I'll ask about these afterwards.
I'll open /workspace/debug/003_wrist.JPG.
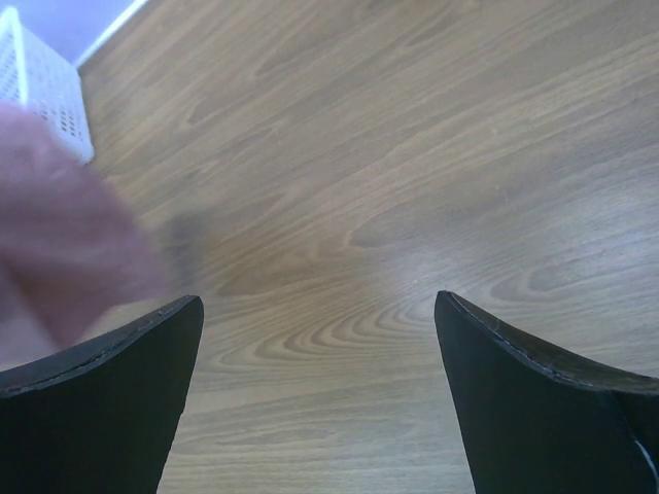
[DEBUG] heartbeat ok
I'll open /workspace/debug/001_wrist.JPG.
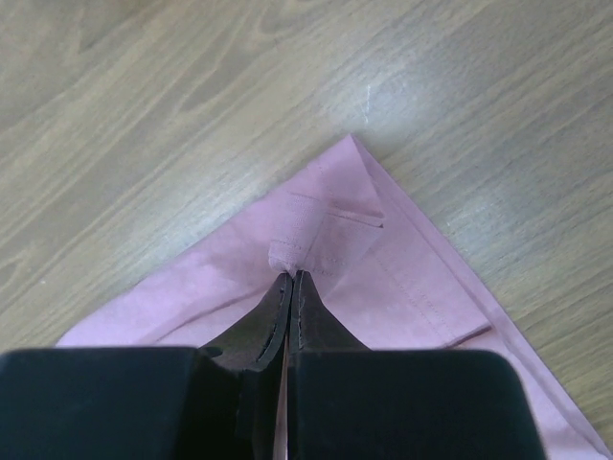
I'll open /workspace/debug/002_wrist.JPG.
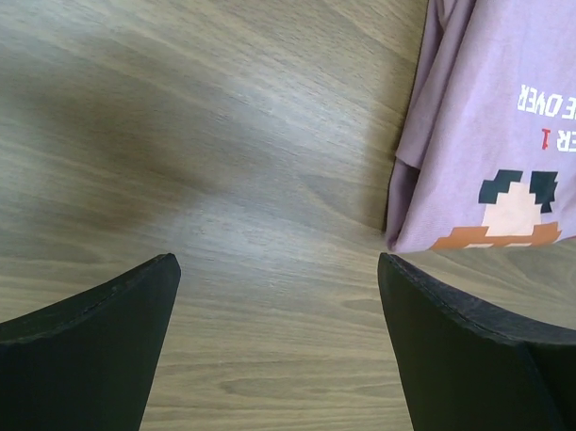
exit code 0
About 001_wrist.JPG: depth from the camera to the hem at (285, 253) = 20 cm
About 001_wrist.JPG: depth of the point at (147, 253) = 22 cm
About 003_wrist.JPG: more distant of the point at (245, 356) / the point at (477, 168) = the point at (245, 356)
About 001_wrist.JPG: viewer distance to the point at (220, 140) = 20 cm
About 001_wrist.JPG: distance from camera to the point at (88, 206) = 22 cm
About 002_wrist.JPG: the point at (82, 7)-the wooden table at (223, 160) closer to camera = the point at (82, 7)
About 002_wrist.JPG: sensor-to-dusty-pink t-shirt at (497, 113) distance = 20 cm
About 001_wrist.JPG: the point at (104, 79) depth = 20 cm
